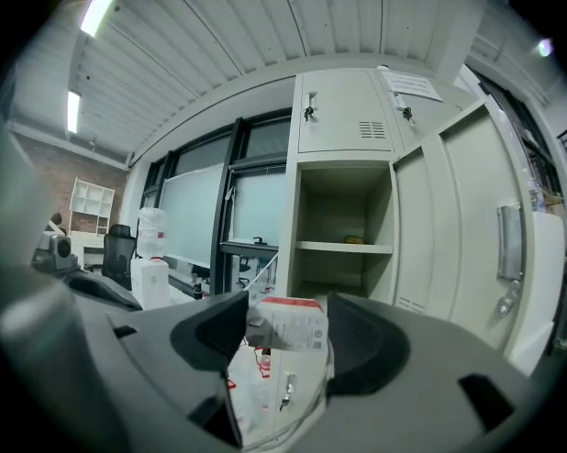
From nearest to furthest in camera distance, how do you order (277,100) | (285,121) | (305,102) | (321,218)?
(305,102), (321,218), (277,100), (285,121)

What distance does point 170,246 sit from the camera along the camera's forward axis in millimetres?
1786

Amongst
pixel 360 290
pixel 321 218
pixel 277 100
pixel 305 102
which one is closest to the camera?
pixel 305 102

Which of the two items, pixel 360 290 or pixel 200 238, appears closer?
pixel 360 290

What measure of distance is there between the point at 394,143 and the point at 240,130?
178.3 cm

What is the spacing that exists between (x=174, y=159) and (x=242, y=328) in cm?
327.9

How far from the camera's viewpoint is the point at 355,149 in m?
0.31

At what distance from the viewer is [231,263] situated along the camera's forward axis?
1.48 metres

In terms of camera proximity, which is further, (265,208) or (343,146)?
(265,208)

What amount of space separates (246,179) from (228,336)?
58.32 inches

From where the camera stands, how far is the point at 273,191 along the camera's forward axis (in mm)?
1257

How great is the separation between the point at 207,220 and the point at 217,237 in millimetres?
344

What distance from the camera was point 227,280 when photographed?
142.4 cm

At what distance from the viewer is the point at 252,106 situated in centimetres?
133.0

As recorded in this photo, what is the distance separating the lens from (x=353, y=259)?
640mm

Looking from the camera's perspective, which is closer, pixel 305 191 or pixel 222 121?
pixel 305 191

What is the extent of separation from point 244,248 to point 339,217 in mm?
855

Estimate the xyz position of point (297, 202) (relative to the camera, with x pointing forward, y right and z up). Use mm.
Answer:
(362, 38, 65)

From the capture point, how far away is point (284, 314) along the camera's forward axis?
0.08m

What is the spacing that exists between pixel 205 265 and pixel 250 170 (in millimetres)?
1164

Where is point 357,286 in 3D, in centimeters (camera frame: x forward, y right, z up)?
(61.0, 36.6, -30.1)

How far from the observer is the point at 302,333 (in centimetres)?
7.6

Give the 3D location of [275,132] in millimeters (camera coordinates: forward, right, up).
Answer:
(1460, -99, 1117)
